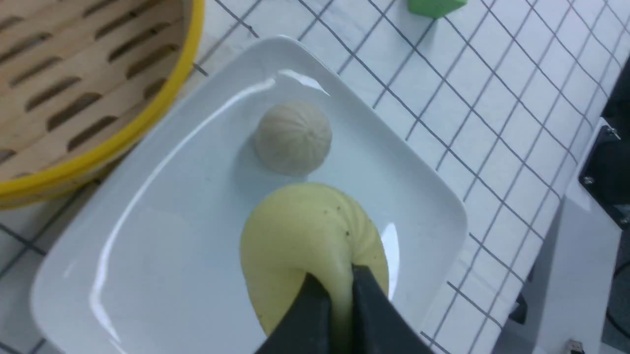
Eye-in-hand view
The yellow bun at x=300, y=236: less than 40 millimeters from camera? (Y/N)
N
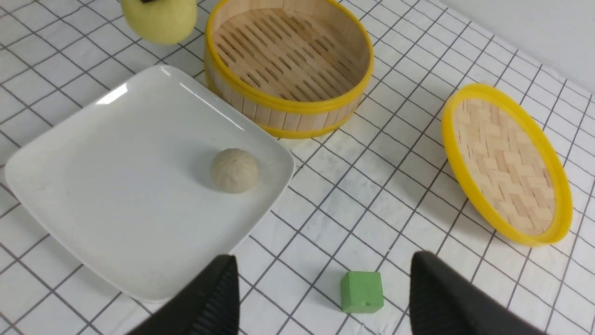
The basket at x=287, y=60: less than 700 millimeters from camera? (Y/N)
Y
